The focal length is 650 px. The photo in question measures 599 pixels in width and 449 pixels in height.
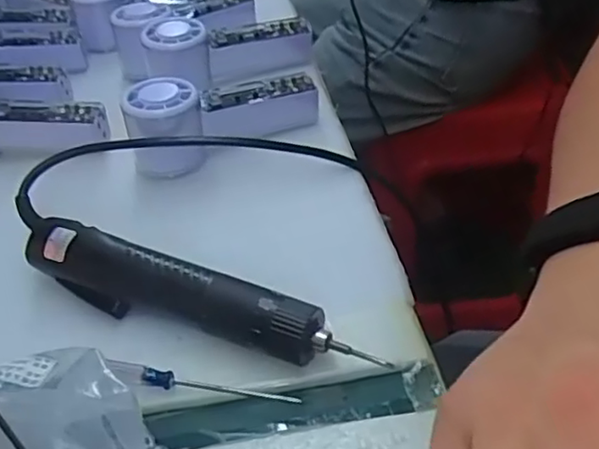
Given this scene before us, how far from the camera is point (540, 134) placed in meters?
0.916

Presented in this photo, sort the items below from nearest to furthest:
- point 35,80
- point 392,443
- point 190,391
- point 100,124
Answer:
point 392,443 < point 190,391 < point 100,124 < point 35,80

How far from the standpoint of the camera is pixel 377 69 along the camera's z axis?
837 millimetres

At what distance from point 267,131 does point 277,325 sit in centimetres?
22.1

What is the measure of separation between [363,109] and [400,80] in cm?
6.1

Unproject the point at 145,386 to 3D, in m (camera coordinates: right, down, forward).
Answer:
(-0.084, 0.089, 0.351)

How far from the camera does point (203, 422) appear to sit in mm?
347

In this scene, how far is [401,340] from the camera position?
366 mm

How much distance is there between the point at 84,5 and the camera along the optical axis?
65.1 cm

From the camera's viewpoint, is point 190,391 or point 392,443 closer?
point 392,443

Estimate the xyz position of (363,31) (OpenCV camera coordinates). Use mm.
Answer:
(81, -248, 840)

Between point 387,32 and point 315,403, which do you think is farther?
point 387,32

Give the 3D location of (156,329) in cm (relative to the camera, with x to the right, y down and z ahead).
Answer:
(-8.6, 6.3, 38.5)

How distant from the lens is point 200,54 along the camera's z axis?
57.0 cm

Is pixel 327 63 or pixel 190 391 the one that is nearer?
pixel 190 391

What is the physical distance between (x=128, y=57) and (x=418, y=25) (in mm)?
388

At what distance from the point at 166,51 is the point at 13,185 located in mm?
172

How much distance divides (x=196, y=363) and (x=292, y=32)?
1.148 feet

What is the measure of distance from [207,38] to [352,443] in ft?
1.260

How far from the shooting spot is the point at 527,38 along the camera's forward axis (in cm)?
85.9

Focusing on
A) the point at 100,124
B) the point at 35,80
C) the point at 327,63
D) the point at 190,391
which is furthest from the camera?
the point at 327,63

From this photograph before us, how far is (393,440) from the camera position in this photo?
1.052 ft

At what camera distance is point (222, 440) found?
1.108 feet
